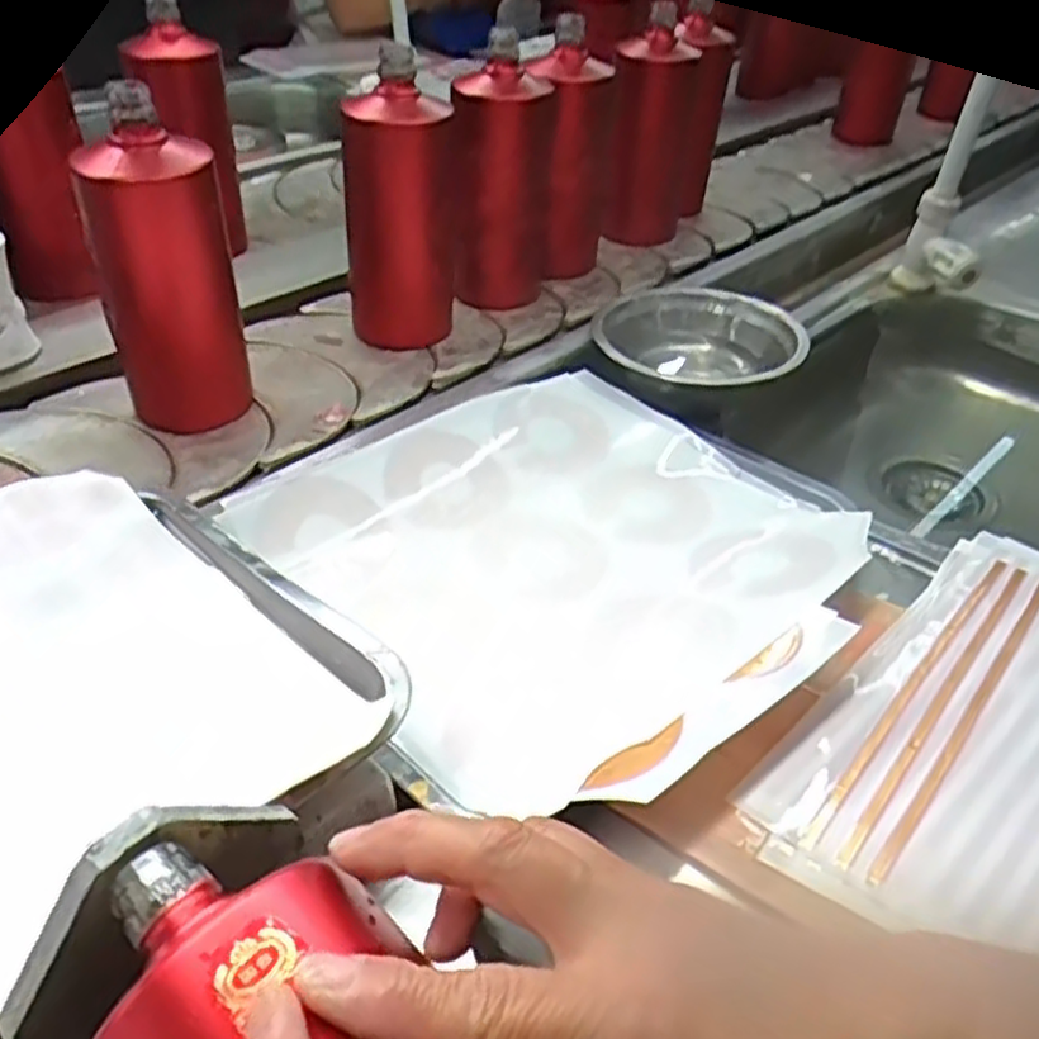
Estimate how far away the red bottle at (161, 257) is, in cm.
59.0
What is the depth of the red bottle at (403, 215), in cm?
69.1
